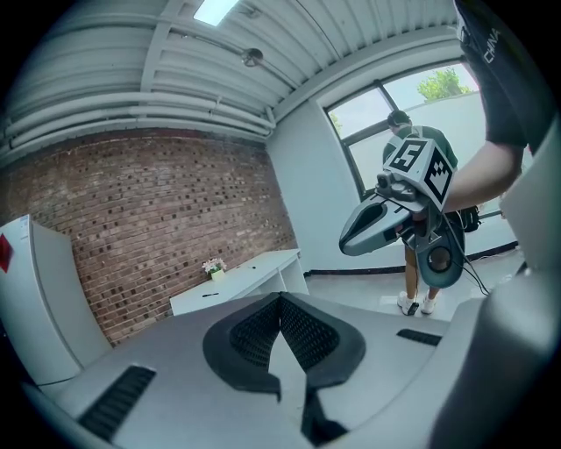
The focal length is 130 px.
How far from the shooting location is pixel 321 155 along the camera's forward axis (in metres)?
1.811

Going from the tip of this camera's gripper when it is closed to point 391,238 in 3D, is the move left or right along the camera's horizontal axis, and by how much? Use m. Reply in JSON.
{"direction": "right", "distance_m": 0.138}

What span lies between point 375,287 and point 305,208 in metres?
1.550

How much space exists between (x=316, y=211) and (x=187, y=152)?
1978mm

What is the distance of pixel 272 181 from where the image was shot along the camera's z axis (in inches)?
88.66

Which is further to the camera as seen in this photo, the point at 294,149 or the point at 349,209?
the point at 294,149

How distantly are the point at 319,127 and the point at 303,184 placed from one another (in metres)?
0.932

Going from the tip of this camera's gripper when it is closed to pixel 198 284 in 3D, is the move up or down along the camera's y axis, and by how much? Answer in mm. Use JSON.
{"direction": "down", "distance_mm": 543}

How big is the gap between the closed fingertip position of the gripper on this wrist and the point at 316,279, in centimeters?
229.4

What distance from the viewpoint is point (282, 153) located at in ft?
7.159

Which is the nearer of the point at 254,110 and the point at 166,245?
the point at 166,245

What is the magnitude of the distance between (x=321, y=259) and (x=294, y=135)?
2165 millimetres

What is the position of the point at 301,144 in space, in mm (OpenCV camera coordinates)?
(334, -1311, 1944)

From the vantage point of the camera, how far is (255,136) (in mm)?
1985

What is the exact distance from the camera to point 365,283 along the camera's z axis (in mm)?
1528

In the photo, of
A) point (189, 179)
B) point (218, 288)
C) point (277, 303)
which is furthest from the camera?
point (189, 179)

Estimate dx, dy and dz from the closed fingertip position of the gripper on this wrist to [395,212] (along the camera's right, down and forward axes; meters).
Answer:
(0.142, -0.069, 0.031)

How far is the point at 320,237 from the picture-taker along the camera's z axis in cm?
213.5

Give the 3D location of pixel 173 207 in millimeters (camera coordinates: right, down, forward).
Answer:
(-1066, -174, 1100)

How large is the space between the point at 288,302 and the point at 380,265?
2.157 metres

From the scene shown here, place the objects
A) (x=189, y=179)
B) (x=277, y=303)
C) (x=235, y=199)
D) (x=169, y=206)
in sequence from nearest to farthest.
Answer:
(x=277, y=303) → (x=169, y=206) → (x=189, y=179) → (x=235, y=199)

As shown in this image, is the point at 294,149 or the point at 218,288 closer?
the point at 218,288

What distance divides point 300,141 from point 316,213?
1214 mm

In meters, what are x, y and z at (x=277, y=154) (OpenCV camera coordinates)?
(-0.056, -1.280, 2.248)

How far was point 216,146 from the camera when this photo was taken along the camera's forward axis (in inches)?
62.10

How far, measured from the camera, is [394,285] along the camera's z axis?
1.225 meters

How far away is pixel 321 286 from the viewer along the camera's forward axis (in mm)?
1866
